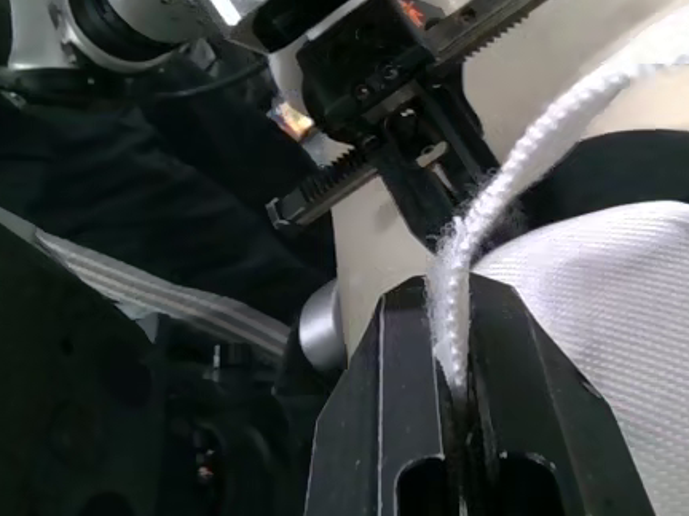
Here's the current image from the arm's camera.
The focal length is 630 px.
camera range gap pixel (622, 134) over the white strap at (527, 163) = 110 mm
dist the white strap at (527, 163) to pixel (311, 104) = 120 mm
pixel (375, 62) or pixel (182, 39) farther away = pixel (182, 39)
